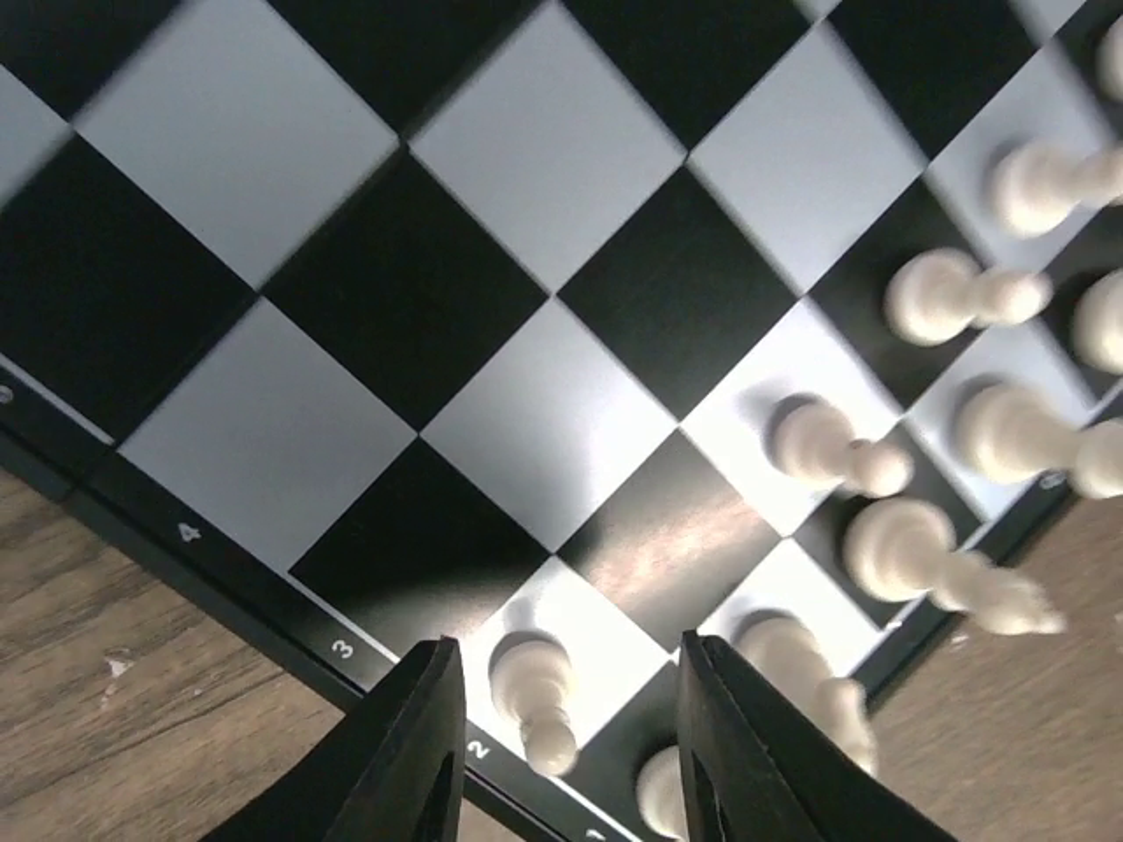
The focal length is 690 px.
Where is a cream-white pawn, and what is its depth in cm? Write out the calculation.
Location: (941, 293)
Endpoints: (884, 310), (1031, 272)
Size in pixels = sqrt((1031 - 884)**2 + (310 - 272)**2) = 152 px
True size ~ 2.4 cm
Distance from the camera = focal length * true size / size in pixels = 690 * 2.4 / 152 = 10.9 cm
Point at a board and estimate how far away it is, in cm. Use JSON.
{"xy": [414, 320], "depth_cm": 10.9}
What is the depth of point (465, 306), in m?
0.110
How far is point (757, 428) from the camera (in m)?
0.124
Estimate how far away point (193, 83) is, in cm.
9.7
